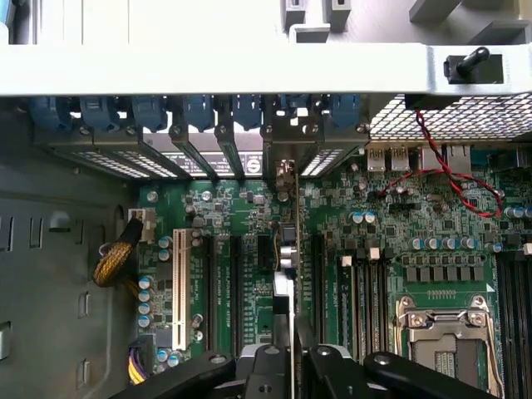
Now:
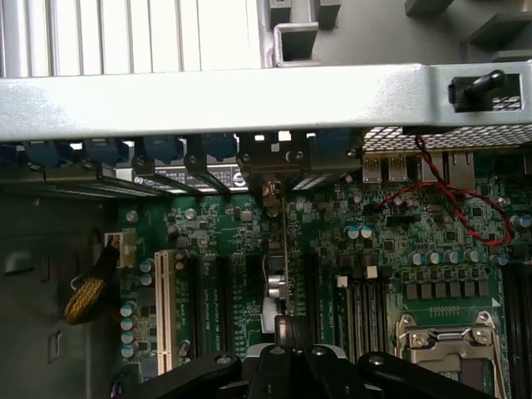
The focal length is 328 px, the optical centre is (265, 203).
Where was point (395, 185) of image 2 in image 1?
[397, 175]
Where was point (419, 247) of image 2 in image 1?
[419, 233]
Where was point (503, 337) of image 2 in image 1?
[496, 320]
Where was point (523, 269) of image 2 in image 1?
[515, 256]
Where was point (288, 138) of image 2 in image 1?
[306, 114]
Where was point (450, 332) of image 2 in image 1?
[446, 313]
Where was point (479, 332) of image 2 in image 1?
[474, 315]
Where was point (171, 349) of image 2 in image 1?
[185, 320]
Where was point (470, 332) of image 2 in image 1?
[466, 315]
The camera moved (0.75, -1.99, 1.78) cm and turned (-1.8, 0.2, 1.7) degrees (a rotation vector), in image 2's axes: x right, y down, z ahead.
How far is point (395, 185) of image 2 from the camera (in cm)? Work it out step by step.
Match in image 1: (397, 175)
Lens distortion: small
With the camera's turn undone = (397, 175) rotated by (1.8, -0.2, -1.7) degrees = (395, 161)
Disparity in y = 161 - 185 = -24 px
Pixels from centre = 161 - 203 = -42 px
Depth = (focal length * move down - pixels from centre * move ahead) / disparity = (328 * (-1.99) - (-42) * 1.78) / (-24) = (-652.72 - (-74.76)) / (-24) = -577.96 / (-24) = 24.1 cm
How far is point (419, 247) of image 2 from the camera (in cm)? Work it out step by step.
Match in image 1: (419, 233)
Lens distortion: small
With the camera's turn undone = (419, 233) rotated by (1.8, -0.2, -1.7) degrees = (418, 218)
Disparity in y = 218 - 247 = -29 px
Pixels from centre = 218 - 203 = 15 px
Depth = (focal length * move down - pixels from centre * move ahead) / disparity = (328 * (-1.99) - 15 * 1.78) / (-29) = (-652.72 - 26.7) / (-29) = -679.42 / (-29) = 23.4 cm
